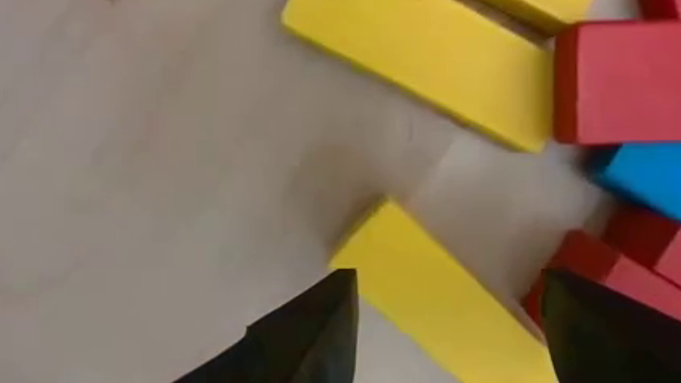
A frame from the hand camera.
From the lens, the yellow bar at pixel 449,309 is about 5.5 inches away.
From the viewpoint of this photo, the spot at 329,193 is 6.0 inches away.
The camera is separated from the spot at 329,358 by 3.2 inches.
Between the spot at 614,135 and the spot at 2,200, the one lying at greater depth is the spot at 2,200.
